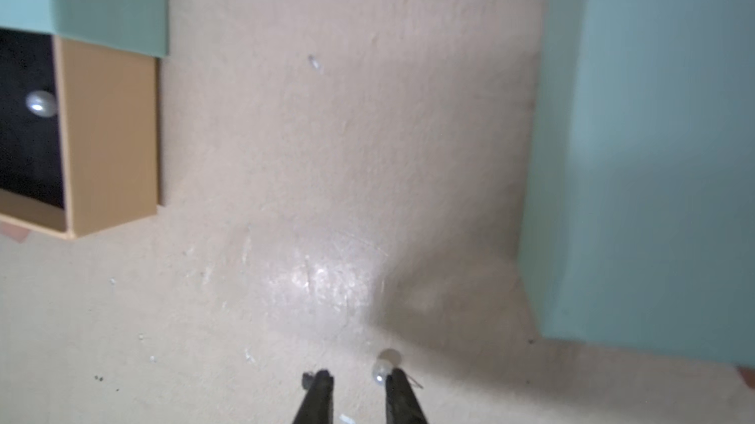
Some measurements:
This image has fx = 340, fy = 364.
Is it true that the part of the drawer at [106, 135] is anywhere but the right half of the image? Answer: yes
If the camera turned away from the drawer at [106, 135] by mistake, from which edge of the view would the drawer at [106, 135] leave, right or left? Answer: left
